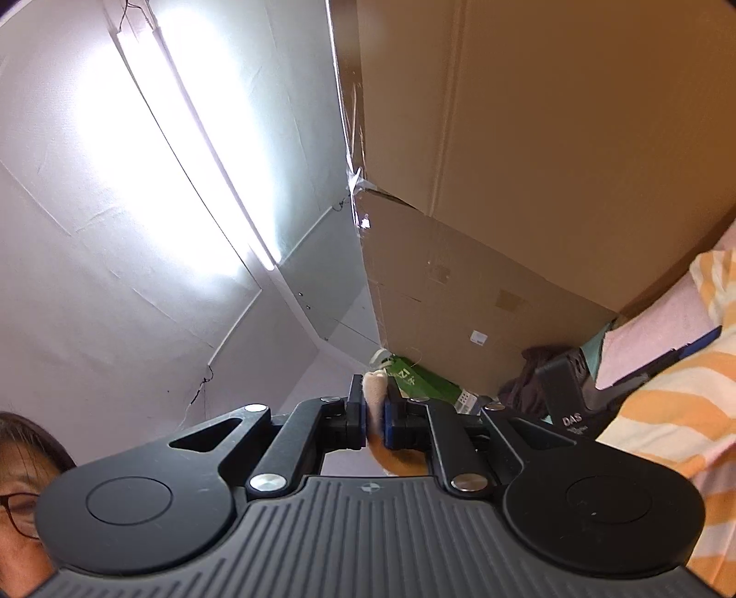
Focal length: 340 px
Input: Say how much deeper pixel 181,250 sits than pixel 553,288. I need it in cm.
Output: Pixel 181,250 sits 65.1 cm further back.
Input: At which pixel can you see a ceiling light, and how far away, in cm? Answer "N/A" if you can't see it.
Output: 184,138, 91.4 cm
